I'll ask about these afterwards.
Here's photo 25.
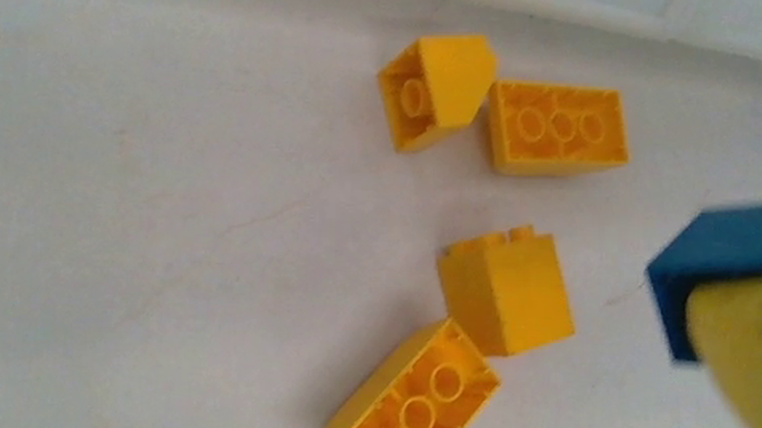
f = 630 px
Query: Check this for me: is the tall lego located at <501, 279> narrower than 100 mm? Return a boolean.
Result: True
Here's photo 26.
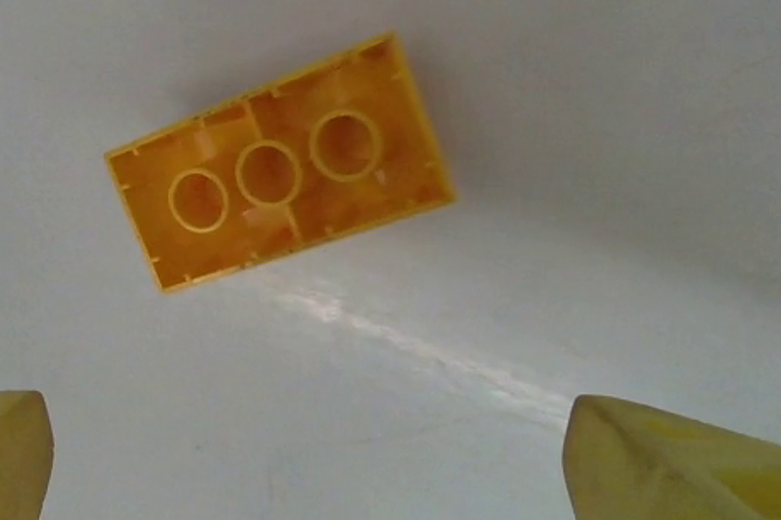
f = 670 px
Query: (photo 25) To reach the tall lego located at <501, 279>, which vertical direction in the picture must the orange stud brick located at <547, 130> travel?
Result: Down
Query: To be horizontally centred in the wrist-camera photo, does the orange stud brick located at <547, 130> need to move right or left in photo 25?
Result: Left
